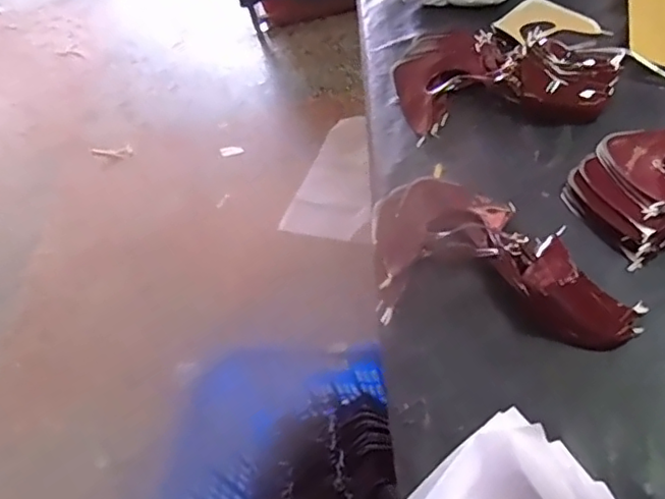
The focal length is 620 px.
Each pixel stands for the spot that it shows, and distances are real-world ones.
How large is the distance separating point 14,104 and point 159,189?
814 mm

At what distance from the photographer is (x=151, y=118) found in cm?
218.2

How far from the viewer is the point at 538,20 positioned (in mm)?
983

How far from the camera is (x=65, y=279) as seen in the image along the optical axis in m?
1.83

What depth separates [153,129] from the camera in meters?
2.14

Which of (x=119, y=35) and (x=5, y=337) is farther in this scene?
(x=119, y=35)

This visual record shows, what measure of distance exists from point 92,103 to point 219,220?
0.84 metres

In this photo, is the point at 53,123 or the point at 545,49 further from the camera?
the point at 53,123

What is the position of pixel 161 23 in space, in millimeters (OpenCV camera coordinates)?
(-679, -926, 2597)

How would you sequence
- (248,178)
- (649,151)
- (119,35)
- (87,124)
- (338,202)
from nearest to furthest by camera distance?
(649,151), (338,202), (248,178), (87,124), (119,35)

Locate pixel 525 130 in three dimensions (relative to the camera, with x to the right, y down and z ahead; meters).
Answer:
(0.284, -0.175, 0.861)

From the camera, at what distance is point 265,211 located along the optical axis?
180.2 cm

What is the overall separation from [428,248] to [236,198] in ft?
3.89

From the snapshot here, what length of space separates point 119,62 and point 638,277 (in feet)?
7.47

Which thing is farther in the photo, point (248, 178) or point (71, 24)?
point (71, 24)

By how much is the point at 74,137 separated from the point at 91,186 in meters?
0.28

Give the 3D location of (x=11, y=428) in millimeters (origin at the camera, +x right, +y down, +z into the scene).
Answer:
(-701, 391, 1583)

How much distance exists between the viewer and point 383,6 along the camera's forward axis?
1131 millimetres

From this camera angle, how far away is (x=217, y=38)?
8.070 feet

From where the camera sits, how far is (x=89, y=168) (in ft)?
6.83

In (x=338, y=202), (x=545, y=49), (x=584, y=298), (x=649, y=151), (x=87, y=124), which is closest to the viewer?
(x=584, y=298)

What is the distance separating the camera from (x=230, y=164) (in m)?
1.98

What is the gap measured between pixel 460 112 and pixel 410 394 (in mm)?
457
